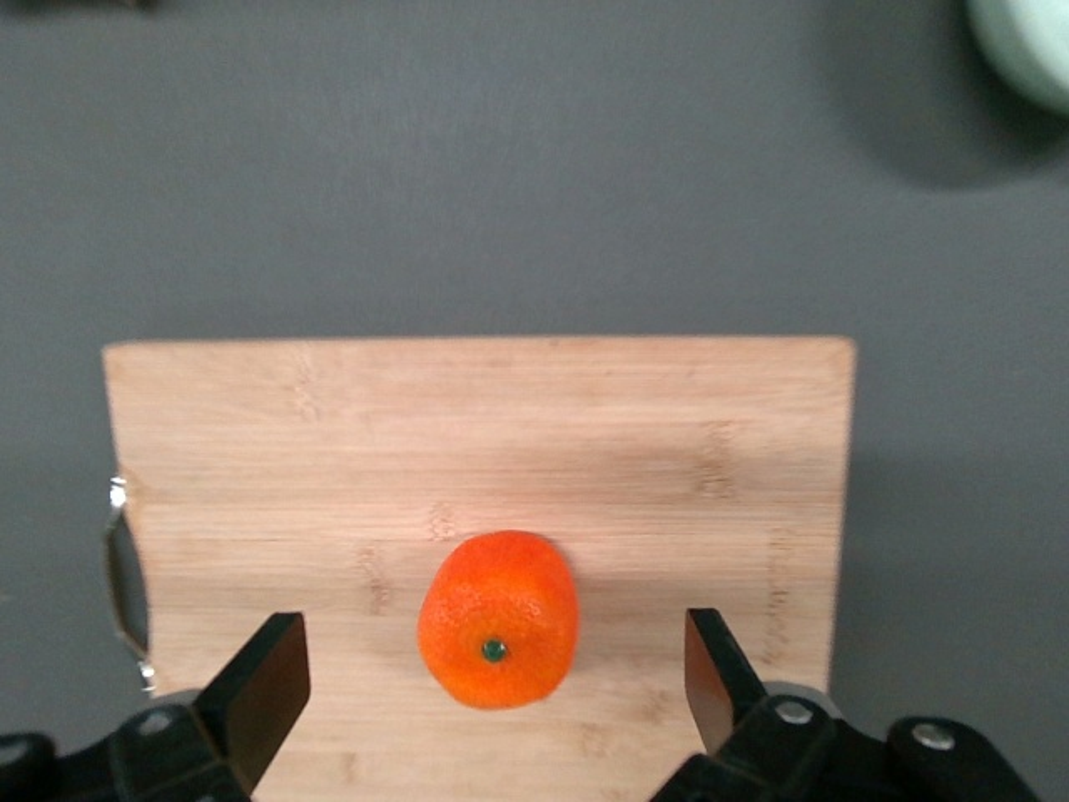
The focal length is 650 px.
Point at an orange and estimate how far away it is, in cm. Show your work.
Pixel: (498, 617)
Opposite edges: (498, 532), (498, 707)
Span in pixels = 707 − 532 = 175 px
Actual span ≈ 7.0 cm
Distance = focal length × actual span / span in pixels = 650 × 7.0 / 175 = 26.0 cm
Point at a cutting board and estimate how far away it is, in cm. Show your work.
Pixel: (309, 477)
Opposite edges: (144, 569), (837, 569)
Span in pixels = 837 − 144 = 693 px
Actual span ≈ 32.7 cm
Distance = focal length × actual span / span in pixels = 650 × 32.7 / 693 = 30.7 cm
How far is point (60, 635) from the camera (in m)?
0.328
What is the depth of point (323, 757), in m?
0.325
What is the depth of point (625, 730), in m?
0.314
